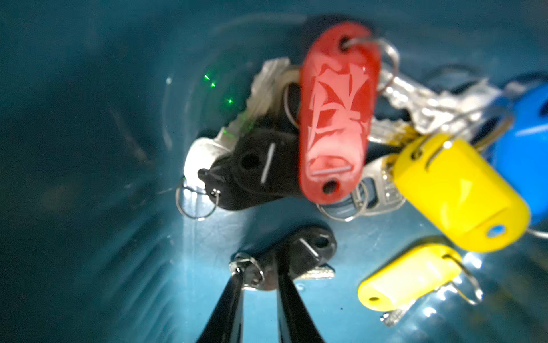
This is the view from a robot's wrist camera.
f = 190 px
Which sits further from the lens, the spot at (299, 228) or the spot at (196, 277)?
the spot at (196, 277)
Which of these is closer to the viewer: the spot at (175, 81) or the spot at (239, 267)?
the spot at (175, 81)
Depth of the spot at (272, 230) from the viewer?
about 88 mm
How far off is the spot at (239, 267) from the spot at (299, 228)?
about 37 mm
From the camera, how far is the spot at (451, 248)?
about 84 mm
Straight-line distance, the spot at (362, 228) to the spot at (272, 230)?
about 40 mm
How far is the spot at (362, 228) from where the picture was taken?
about 83 mm
